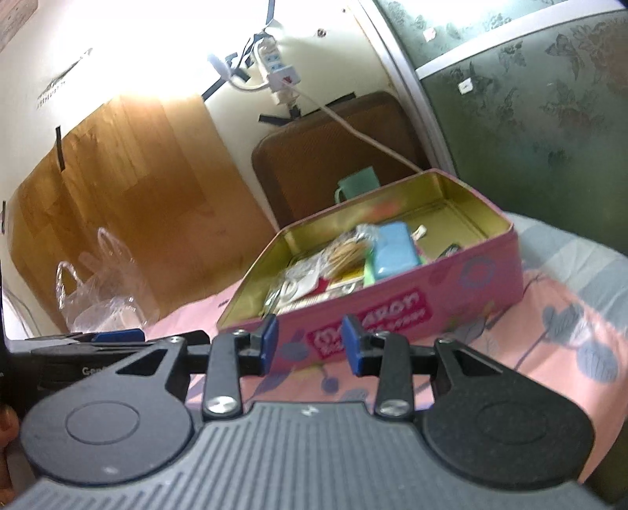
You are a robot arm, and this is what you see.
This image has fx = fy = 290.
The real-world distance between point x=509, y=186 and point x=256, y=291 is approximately forty-six centimetres.
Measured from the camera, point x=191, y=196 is sixty centimetres away.
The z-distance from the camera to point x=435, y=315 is twenty-two centimetres.
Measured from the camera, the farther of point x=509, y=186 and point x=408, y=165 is point x=408, y=165.
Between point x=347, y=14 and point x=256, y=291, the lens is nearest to point x=256, y=291.
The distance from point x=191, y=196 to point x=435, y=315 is fifty-five centimetres.
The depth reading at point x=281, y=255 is fifty-one centimetres.
